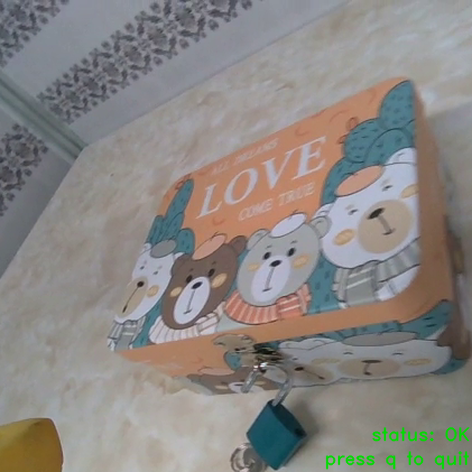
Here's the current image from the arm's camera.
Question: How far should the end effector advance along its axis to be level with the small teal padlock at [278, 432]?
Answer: 9cm

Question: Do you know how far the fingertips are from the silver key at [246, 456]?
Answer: 15cm

